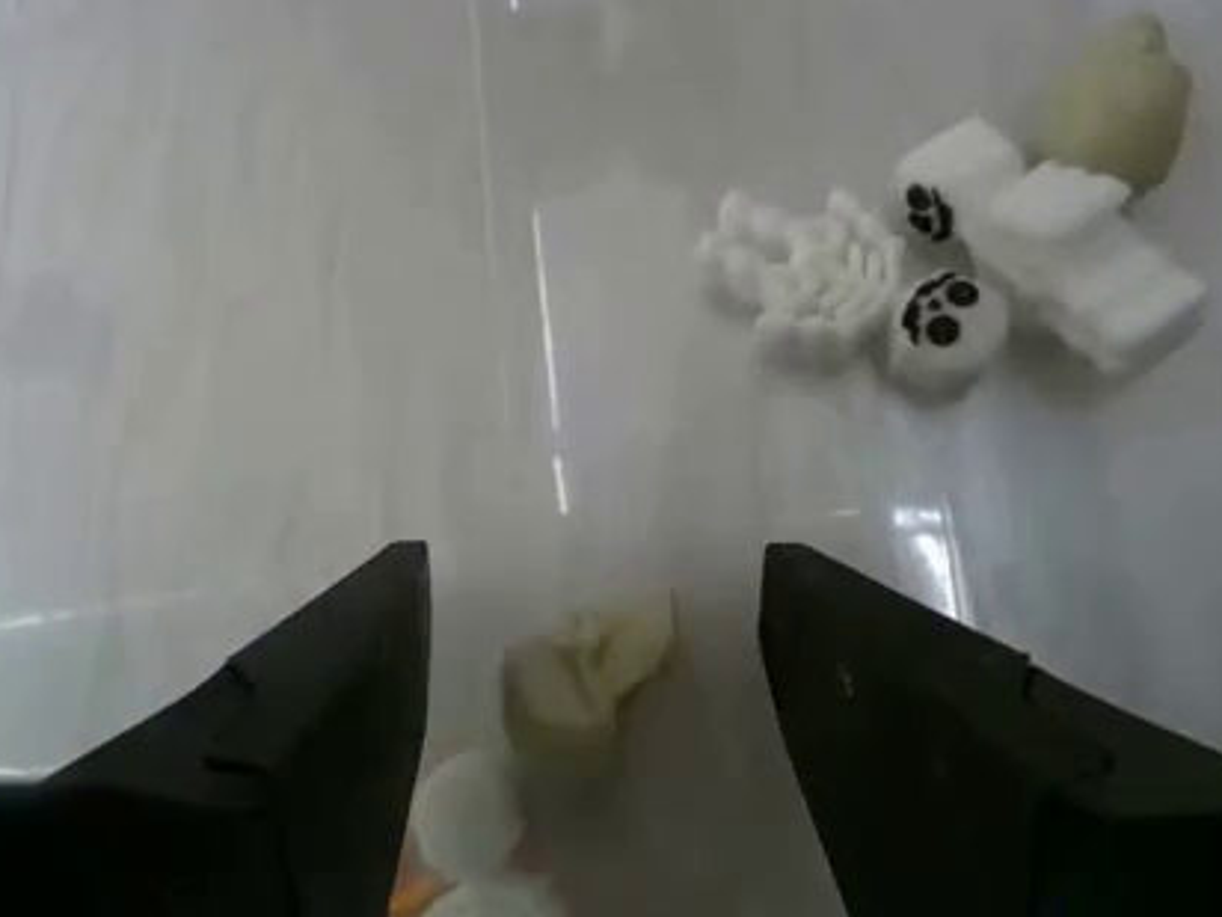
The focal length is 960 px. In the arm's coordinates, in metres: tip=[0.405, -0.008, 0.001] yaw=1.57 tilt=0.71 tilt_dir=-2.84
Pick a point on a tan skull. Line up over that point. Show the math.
Tan skull: at (588, 678)
Where the gripper would land: (607, 590)
Offset right in the image ≈ -0.002 m
Offset up in the image ≈ -0.010 m
Image right, in the arm's axes = (cos(yaw), sin(yaw)) = (cos(1.57), sin(1.57)) = (0.001, 1.000)
Image up, in the arm's axes = (-sin(yaw), cos(yaw)) = (-1.000, 0.001)
Move = offset right × image right + offset up × image up = -0.002 × (0.001, 1.000) + (-0.010) × (-1.000, 0.001) = (0.010, -0.002) m
Goal = tip + move = (0.405, -0.008) + (0.010, -0.002) = (0.415, -0.010) m
Distance to move = √(0.010² + (-0.002)²) = 0.010 m
Lined up before moving (within 0.02 m)? 0.010 < 0.02, so yes
